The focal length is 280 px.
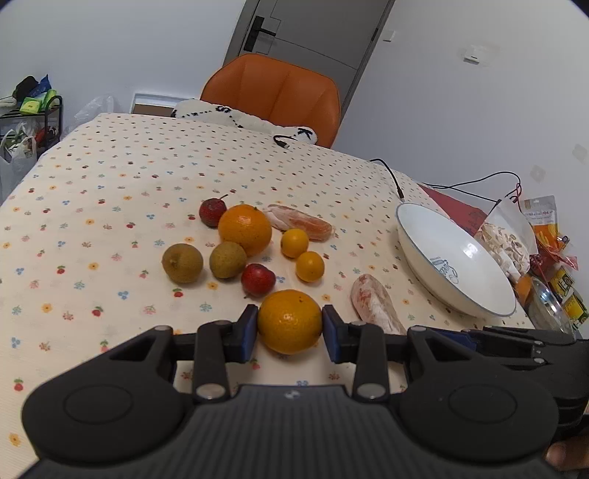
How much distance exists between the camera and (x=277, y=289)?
0.203 m

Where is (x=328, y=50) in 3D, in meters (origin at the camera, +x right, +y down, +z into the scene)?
(0.233, -1.234, 1.395)

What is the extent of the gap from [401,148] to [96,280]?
1418 millimetres

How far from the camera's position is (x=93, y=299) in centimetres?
13.6

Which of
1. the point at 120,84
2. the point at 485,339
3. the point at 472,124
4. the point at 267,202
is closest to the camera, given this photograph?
the point at 485,339

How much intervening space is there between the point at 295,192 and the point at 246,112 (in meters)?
0.669

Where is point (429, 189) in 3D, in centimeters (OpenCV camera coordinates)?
(38.5, -15.7, 68.3)

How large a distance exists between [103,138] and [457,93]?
1310 mm

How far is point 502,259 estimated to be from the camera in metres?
0.394

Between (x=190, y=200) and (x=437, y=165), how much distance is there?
1161 mm

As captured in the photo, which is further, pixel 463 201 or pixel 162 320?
pixel 463 201

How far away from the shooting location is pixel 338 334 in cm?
11.0

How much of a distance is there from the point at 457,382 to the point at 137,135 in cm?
43.0

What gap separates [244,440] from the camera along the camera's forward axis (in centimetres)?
4.4

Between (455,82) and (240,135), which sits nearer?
(240,135)

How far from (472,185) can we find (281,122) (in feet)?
2.578

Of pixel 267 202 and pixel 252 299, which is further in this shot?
pixel 267 202

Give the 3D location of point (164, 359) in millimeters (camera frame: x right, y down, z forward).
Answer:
(-42, 37, 78)

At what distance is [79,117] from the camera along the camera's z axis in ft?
3.222

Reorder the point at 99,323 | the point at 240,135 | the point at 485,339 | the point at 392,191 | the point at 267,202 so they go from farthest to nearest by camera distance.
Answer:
1. the point at 392,191
2. the point at 240,135
3. the point at 267,202
4. the point at 485,339
5. the point at 99,323

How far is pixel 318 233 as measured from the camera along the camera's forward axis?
261 mm

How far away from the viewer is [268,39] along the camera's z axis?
4.149 feet

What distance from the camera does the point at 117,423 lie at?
4.1 centimetres
